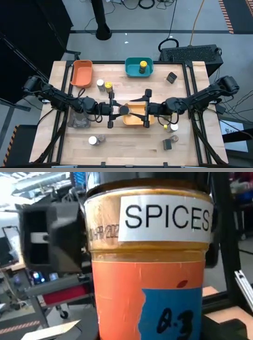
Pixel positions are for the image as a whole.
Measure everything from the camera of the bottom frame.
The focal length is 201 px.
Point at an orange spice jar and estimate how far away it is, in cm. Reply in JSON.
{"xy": [149, 288], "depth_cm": 5.7}
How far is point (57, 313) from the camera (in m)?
3.076
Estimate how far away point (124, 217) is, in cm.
5.4
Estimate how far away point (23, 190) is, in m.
3.987
